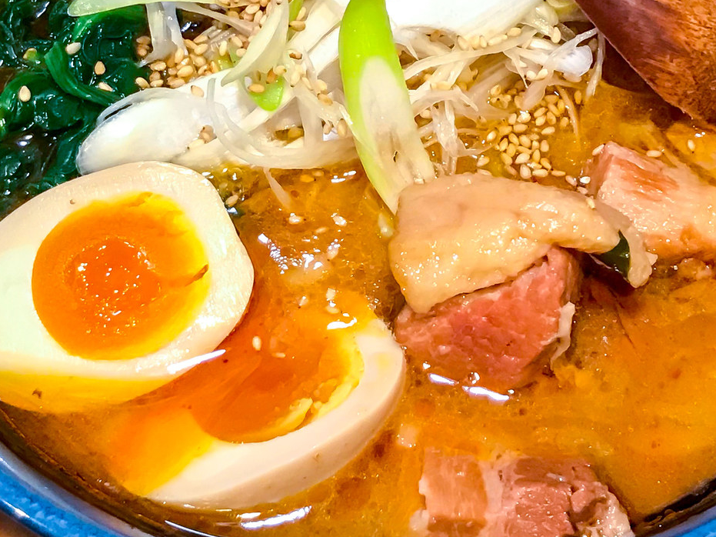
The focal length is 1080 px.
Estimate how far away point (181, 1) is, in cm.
22.3
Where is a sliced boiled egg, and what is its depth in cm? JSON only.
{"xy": [99, 288], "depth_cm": 19.2}
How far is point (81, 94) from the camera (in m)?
0.22
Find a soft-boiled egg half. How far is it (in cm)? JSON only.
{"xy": [262, 405], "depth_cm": 18.9}
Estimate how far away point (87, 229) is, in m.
0.20
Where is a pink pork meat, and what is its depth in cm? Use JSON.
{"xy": [514, 510], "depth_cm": 18.0}
